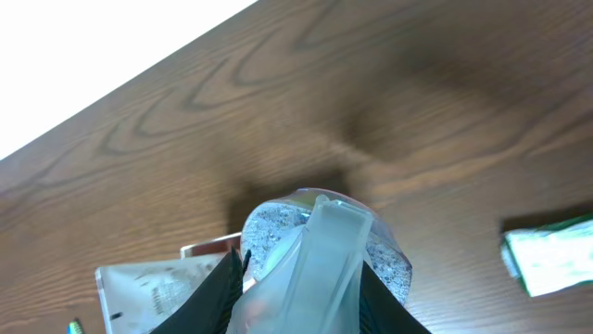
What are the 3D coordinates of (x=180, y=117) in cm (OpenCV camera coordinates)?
(-18.3, -7.8, 48.4)

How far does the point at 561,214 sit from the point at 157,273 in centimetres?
38.6

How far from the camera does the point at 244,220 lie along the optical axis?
1.378 ft

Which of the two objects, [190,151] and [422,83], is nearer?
[422,83]

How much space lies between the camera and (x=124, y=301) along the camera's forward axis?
22.5cm

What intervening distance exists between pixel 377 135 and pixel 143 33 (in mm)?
374

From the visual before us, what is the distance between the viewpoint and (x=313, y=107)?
404mm

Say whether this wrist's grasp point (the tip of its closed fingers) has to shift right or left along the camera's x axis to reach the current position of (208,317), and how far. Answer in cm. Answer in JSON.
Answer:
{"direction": "left", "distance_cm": 1.7}

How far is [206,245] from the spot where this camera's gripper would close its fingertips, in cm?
26.6

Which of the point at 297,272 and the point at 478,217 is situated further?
the point at 478,217

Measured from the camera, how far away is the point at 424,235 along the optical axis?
1.102 ft

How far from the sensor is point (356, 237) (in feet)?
0.297

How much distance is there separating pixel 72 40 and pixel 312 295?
511 millimetres

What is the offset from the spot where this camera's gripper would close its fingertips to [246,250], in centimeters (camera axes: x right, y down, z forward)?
(-1.7, -0.4, 1.5)

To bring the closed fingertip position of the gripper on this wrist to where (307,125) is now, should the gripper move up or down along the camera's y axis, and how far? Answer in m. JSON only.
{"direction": "up", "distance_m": 0.088}

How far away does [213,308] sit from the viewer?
0.201 feet

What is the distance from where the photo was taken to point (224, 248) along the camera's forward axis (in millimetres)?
332

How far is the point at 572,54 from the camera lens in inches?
12.10

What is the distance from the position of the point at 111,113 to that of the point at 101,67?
8.9cm

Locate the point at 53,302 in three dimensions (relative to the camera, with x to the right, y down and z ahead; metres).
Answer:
(-0.433, 0.247, 0.536)

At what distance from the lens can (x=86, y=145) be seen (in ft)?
1.826

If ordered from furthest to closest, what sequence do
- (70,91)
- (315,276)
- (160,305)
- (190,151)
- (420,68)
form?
1. (70,91)
2. (190,151)
3. (420,68)
4. (160,305)
5. (315,276)

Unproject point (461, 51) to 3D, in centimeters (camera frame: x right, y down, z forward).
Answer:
(19.5, -13.2, 34.6)

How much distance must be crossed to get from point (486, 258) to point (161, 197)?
1.467 feet

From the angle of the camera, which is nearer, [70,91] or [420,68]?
[420,68]

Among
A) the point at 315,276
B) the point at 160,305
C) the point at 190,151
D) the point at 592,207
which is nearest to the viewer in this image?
the point at 315,276

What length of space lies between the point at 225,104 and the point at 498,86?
352 millimetres
